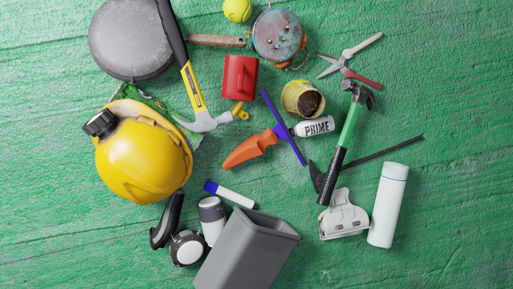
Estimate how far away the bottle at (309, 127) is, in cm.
93.1
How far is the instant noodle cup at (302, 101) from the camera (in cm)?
88.0
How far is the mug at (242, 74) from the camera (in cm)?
84.2
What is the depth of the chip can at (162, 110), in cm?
85.2
